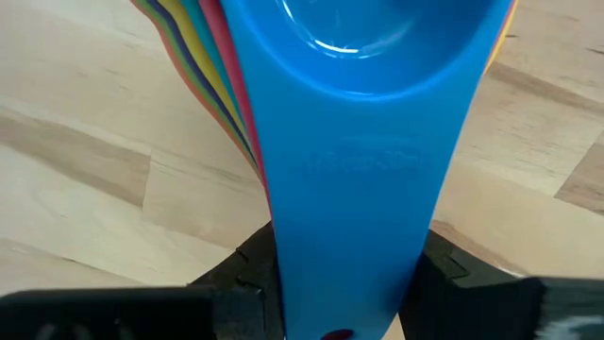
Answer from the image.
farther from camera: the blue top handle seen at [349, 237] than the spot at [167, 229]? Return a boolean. False
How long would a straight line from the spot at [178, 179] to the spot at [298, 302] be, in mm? Somewhere around 102 millimetres.
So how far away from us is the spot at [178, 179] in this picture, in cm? About 15.5 centimetres.
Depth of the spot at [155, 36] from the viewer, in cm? It's about 13.1 centimetres away.
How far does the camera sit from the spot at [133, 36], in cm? 13.2 centimetres from the camera.
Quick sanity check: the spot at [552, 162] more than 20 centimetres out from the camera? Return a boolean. False
